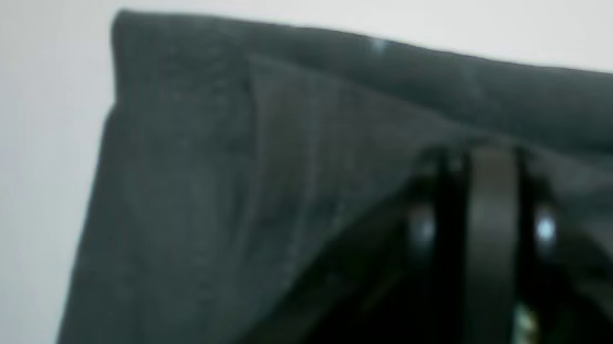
What's the range from the camera to pixel column 518, row 288? Roughly is fine. Answer: 0.09m
Distance of pixel column 275, row 251 from the lens? Roughly is fine. Answer: 0.14m
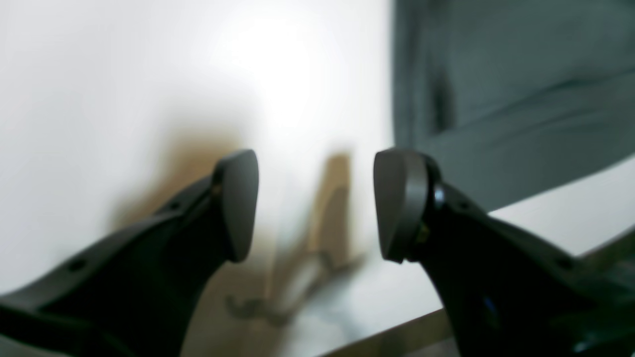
What's the range from the camera to pixel column 628, row 86? Roughly is fine. Answer: 0.19m
Distance of pixel column 302, row 92 from the lens? Roughly is fine. Answer: 0.15m
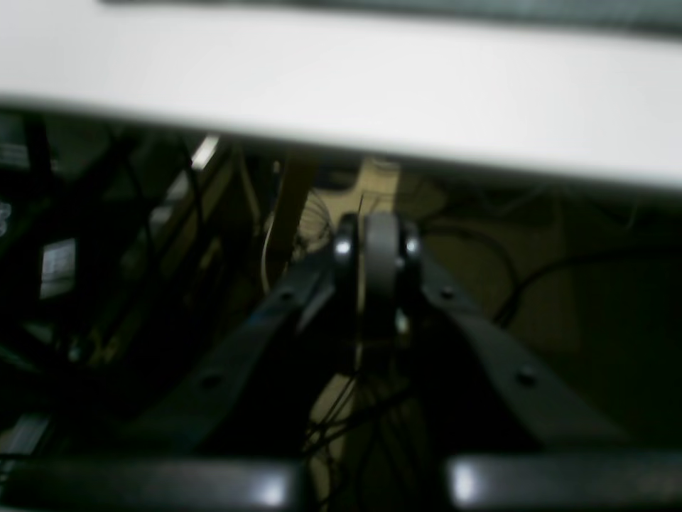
What's the range from the camera to pixel column 344, row 115? Roughly is fine. Answer: 0.13m
Distance of pixel column 263, row 136 from the lens? Roughly is fine. Answer: 0.12m
